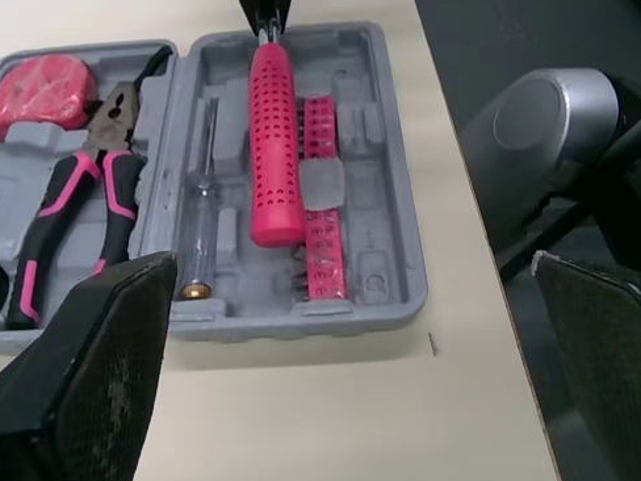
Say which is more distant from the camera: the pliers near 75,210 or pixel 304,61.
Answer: Pixel 304,61.
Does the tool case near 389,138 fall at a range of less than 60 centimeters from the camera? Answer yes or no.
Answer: Yes.
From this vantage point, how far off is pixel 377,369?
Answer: 21.6 centimeters.
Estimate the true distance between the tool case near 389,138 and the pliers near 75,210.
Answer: 16.7 centimeters.
